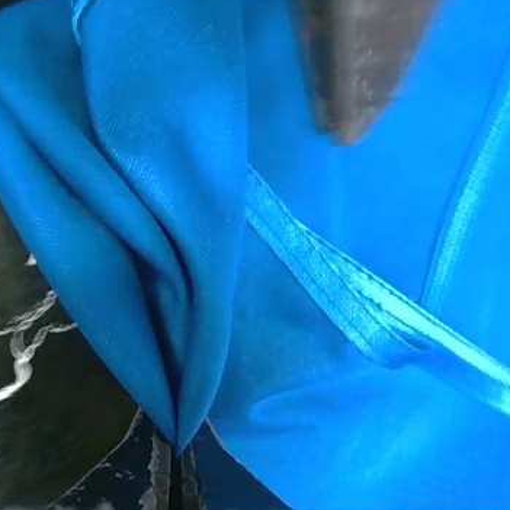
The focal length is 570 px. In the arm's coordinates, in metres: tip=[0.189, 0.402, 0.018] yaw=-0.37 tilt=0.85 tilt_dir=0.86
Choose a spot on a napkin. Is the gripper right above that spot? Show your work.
Napkin: at (191, 231)
Where the gripper would land: (171, 410)
Error right in the image: about -0.005 m (measured in the arm's xy plane; from this camera angle, the point appears right of the landing spot)
Error up in the image: about 0.044 m
Image right, in the arm's axes = (cos(yaw), sin(yaw)) = (cos(-0.37), sin(-0.37)) = (0.932, -0.362)
Image up, in the arm's axes = (-sin(yaw), cos(yaw)) = (0.362, 0.932)
Move = error right * image right + error up * image up = -0.005 * (0.932, -0.362) + 0.044 * (0.362, 0.932) = (0.011, 0.043) m
Target = tip + move = (0.189, 0.402) + (0.011, 0.043) = (0.200, 0.445) m
Length of the move = sqrt(0.011^2 + 0.043^2) = 0.044 m
Lined up (within 0.02 m)? 0.044 >= 0.02, so no
